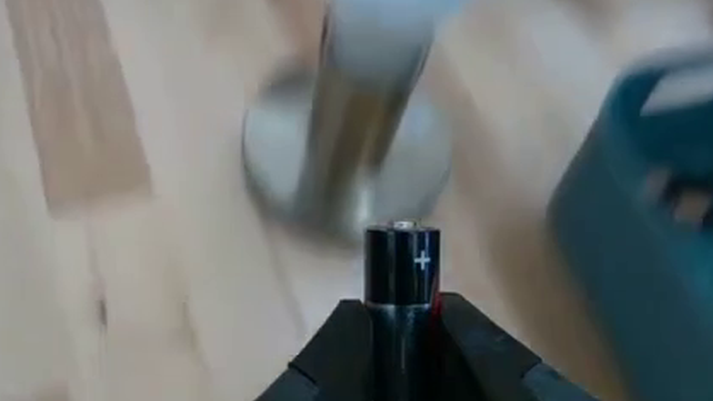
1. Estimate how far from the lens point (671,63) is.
about 225 mm
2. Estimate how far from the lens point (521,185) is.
about 281 mm
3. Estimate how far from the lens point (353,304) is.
about 99 mm
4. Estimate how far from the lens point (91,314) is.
about 216 mm
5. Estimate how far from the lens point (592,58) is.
about 332 mm
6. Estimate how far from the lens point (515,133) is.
about 296 mm
